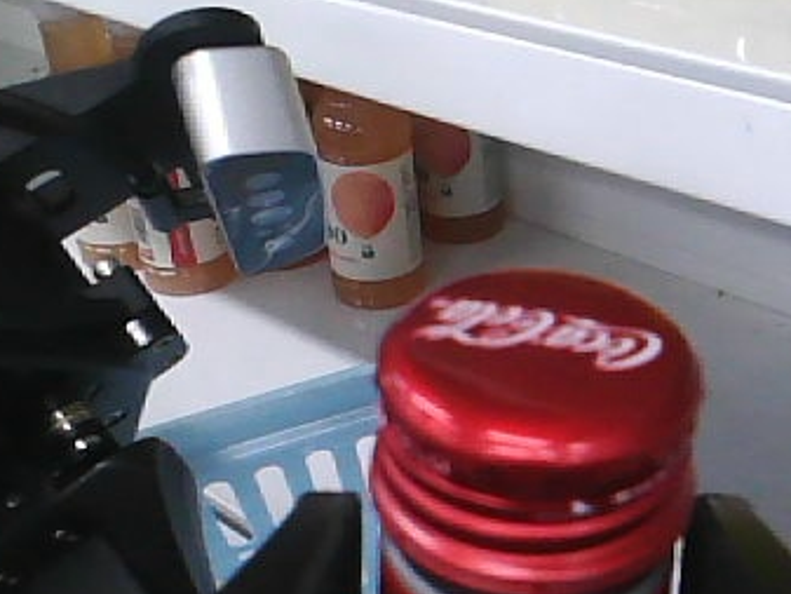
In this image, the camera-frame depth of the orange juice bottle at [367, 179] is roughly 73.5 cm.
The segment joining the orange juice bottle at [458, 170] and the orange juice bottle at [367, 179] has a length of 10.2 cm.
